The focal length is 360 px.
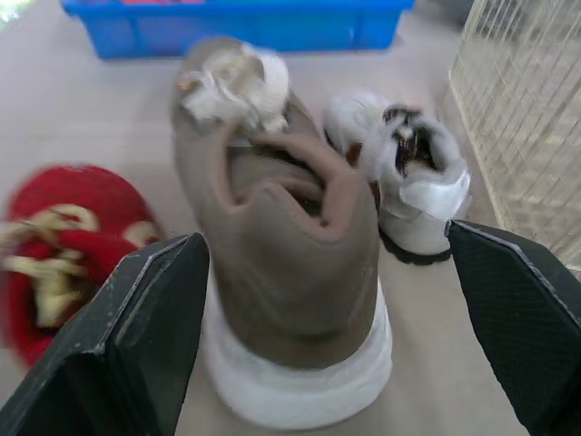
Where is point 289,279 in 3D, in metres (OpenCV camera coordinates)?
(-0.001, 0.016, 0.092)

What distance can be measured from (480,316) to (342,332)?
4.0 centimetres

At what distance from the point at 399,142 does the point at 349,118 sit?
0.073 m

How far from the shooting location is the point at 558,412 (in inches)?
2.38

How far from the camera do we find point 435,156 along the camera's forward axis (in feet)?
0.629

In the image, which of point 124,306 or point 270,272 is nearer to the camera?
point 124,306

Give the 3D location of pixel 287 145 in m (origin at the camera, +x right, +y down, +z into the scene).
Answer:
(-0.002, -0.029, 0.141)

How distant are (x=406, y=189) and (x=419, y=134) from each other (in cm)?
3.4

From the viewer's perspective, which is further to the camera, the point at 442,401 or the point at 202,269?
the point at 442,401

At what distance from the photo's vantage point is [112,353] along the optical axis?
54 millimetres

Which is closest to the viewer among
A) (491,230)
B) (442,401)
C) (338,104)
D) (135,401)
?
(135,401)

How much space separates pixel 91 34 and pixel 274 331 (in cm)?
35.6

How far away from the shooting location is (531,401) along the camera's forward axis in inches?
2.58

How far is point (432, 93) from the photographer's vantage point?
31.8cm

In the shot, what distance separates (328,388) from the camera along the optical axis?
12.9 cm

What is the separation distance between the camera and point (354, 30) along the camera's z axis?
0.357 metres

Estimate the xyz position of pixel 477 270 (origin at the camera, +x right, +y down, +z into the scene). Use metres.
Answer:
(0.044, 0.012, 0.085)

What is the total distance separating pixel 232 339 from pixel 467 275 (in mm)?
81

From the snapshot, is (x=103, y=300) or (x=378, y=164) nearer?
(x=103, y=300)

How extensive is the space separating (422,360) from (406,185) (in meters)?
0.086

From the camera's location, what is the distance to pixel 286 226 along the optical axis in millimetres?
89

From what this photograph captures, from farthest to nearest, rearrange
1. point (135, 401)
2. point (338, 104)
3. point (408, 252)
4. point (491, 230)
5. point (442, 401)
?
point (338, 104), point (408, 252), point (442, 401), point (491, 230), point (135, 401)

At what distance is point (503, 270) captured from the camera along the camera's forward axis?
74 mm
